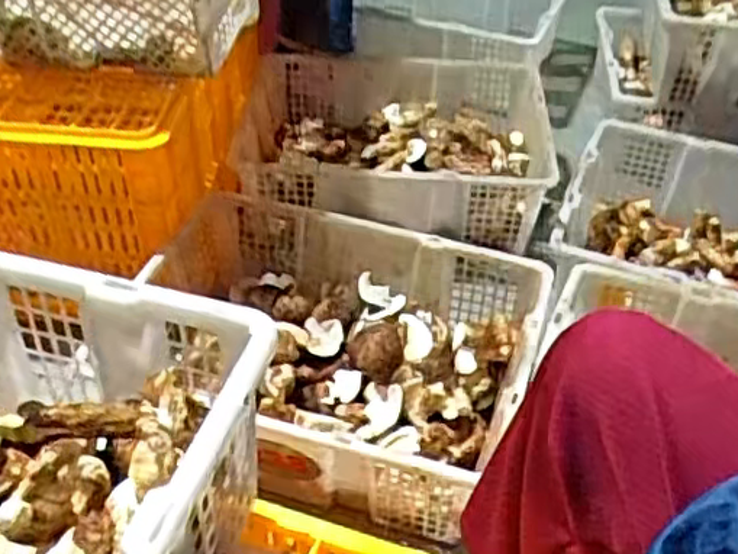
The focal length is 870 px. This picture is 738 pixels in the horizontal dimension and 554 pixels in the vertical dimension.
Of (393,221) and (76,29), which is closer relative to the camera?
(76,29)

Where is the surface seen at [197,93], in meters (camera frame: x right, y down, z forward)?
(-0.225, -0.241, 1.154)

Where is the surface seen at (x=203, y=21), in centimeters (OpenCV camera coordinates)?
(-20.5, -31.8, 108.9)

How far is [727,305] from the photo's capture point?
101.1 centimetres

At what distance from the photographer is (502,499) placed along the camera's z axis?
71.8cm

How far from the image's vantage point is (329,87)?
4.683 ft

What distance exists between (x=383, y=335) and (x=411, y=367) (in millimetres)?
50

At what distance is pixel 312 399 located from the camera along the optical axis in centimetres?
102.2

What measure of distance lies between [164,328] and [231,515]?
5.32 inches

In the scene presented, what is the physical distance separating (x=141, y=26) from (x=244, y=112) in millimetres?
272

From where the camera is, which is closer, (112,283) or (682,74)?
(112,283)

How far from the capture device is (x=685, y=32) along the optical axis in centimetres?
116.0

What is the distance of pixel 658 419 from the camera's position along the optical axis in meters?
0.558

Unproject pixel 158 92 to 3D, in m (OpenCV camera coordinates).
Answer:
(-0.268, -0.236, 1.122)

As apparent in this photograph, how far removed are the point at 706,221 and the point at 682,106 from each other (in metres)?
0.172

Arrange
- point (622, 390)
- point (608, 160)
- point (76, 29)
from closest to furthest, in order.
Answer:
point (622, 390) < point (76, 29) < point (608, 160)

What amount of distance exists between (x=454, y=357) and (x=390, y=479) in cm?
21.1

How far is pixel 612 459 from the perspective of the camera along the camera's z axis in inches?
22.09

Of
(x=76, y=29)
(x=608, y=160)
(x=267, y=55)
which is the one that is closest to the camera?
(x=76, y=29)

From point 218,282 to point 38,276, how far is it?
1.860 feet

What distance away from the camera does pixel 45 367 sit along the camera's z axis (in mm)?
636

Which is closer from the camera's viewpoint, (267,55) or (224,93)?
(224,93)

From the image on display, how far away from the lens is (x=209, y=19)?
109.2cm
